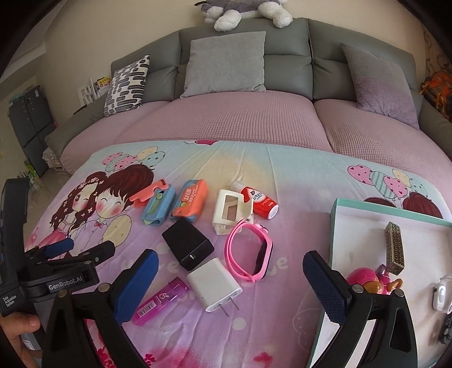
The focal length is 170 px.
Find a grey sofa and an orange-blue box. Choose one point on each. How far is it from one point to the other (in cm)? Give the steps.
Grey sofa: at (282, 71), depth ≈ 63.9 cm
Orange-blue box: at (191, 201), depth ≈ 23.0 cm
Difference in the image plane ≈ 69.4 cm
Depth difference = 63.9 - 23.0 = 40.9 cm
Distance = sqrt(difference in the image plane^2 + depth difference^2) = sqrt(69.4^2 + 40.9^2) = 80.6 cm
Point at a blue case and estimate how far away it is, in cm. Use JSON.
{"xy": [157, 205], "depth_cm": 24.0}
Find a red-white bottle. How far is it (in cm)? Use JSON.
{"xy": [258, 201], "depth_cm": 21.9}
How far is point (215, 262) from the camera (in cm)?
16.7
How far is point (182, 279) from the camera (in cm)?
18.1
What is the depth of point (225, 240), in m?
0.21
